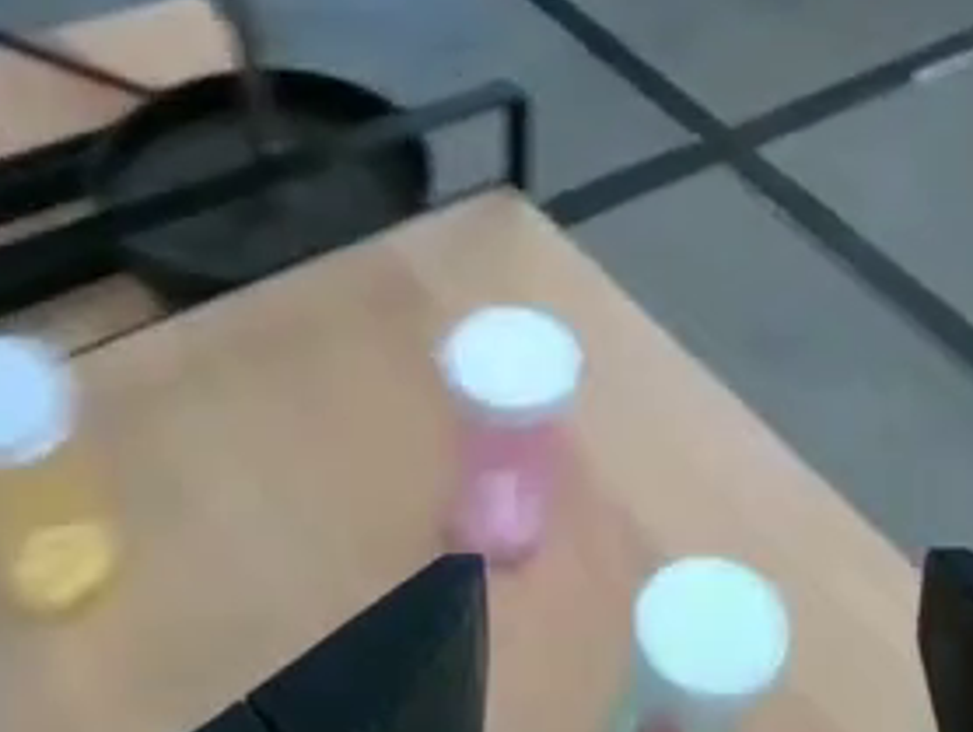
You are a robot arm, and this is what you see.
is the cap near (712, 607) too wide for a gripper opening of 0.04 m? Return a boolean.
false

Which way, left or right, should the cap near (712, 607) be dragged across the image to reach the pink bottle near (509, 355)?
left

